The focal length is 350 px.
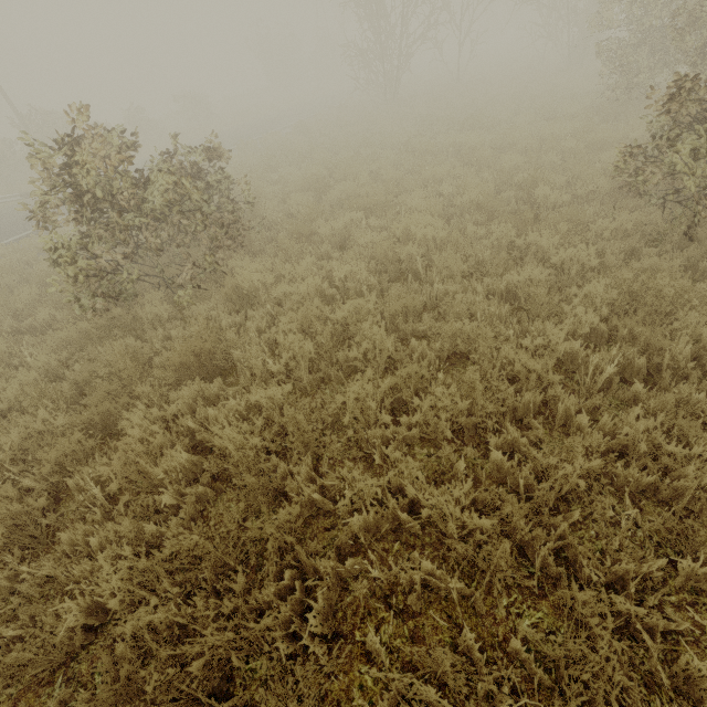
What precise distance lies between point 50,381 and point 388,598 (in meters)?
5.54

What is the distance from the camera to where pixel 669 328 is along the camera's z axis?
3635 mm

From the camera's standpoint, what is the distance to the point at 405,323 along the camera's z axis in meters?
4.84

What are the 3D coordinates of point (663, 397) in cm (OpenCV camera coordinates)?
(265, 37, 302)

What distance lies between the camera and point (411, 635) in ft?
7.82

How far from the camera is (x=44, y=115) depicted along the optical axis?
2180cm

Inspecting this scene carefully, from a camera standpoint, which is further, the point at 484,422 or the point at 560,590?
the point at 484,422

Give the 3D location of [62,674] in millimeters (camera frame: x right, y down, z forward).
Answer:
(-2102, 2317, 2553)

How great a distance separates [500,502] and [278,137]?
1849 cm

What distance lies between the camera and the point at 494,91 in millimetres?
17641

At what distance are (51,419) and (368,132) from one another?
17127 mm

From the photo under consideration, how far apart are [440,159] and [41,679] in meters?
11.5

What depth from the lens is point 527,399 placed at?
10.9 feet

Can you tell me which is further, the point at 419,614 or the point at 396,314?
the point at 396,314

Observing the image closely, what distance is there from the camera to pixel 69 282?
538cm

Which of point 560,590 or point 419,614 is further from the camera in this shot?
point 419,614

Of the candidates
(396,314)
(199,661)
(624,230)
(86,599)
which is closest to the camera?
(199,661)

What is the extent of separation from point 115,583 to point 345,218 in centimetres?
667

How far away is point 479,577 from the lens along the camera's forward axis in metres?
2.57

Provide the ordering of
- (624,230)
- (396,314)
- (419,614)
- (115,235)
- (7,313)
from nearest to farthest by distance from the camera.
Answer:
(419,614), (396,314), (624,230), (115,235), (7,313)

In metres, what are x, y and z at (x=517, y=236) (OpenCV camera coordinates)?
(2.64, -1.87, 5.68)

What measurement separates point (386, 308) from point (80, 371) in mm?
4137
